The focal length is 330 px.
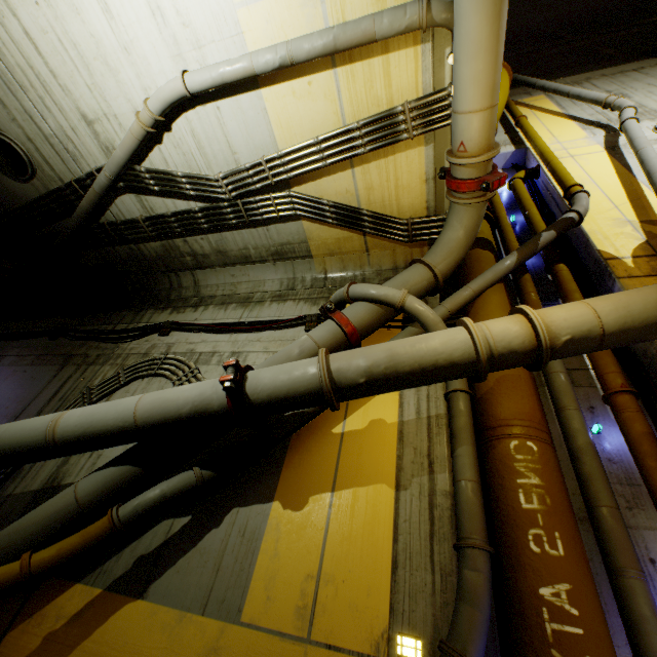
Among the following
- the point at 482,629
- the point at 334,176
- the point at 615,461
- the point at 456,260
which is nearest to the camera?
the point at 482,629

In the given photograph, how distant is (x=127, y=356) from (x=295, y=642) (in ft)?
17.3

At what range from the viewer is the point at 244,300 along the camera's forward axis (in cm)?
655

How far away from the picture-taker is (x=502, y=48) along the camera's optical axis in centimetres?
342

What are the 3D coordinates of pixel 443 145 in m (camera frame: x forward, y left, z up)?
(4.61, -1.62, 2.57)

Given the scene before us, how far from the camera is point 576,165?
7219mm

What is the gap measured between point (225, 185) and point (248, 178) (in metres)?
0.41

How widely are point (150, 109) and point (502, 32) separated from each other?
176 inches

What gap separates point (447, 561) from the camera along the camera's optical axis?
114 inches

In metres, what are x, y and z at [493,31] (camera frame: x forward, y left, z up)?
(3.26, -1.63, 2.95)

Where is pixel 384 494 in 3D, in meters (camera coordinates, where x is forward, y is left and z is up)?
(3.40, -0.58, -1.72)

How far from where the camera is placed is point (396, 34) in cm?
364

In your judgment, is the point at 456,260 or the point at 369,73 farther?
the point at 456,260

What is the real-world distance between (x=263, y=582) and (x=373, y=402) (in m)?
2.17

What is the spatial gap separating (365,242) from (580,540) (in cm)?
473

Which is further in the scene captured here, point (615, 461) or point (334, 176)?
point (334, 176)

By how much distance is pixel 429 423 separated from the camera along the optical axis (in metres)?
3.83

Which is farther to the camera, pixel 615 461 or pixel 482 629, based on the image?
pixel 615 461

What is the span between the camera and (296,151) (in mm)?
4805

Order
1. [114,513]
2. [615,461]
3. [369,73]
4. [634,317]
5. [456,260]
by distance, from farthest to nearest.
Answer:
[456,260] > [369,73] > [615,461] > [114,513] > [634,317]

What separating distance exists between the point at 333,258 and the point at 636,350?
4.65 m

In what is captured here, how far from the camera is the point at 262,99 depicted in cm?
453

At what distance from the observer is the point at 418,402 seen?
159 inches
